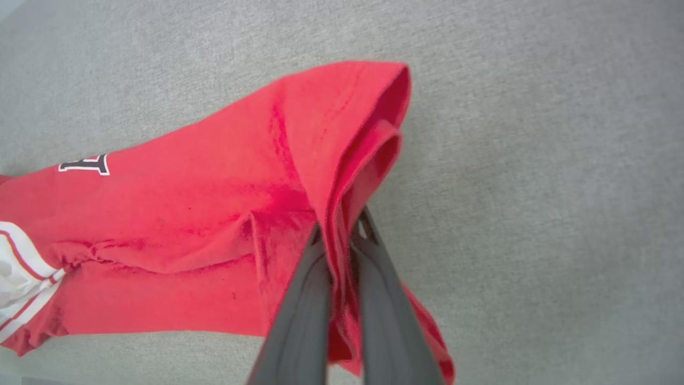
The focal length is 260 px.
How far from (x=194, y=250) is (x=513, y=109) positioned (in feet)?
0.742

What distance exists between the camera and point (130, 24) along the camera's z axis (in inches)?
8.91

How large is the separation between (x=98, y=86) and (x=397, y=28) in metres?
0.263

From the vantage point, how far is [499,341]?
0.473ft

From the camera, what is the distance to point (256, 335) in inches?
7.17

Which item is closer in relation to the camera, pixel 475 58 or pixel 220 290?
pixel 475 58

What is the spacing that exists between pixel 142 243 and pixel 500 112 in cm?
26.5

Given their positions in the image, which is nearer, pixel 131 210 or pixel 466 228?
pixel 466 228

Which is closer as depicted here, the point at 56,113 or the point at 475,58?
the point at 475,58

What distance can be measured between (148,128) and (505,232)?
0.262m

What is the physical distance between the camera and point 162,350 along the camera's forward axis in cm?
20.6

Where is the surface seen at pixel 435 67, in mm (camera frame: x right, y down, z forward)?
(57, -74, 156)

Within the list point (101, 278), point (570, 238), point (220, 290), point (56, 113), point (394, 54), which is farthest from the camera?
point (56, 113)

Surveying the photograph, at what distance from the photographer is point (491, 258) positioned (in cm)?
14.5

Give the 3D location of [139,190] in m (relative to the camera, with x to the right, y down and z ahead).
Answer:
(-0.147, 0.000, 0.188)

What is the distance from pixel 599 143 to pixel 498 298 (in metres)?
0.099

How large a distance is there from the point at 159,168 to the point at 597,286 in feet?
0.920

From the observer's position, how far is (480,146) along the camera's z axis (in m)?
0.148

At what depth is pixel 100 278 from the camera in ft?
0.687

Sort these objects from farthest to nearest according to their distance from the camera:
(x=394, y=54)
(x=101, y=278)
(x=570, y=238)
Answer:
1. (x=101, y=278)
2. (x=394, y=54)
3. (x=570, y=238)

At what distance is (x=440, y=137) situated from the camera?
0.501 ft

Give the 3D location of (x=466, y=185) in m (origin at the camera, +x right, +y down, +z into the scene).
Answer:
(0.072, -0.003, 0.149)

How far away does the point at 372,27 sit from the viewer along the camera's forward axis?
166 mm
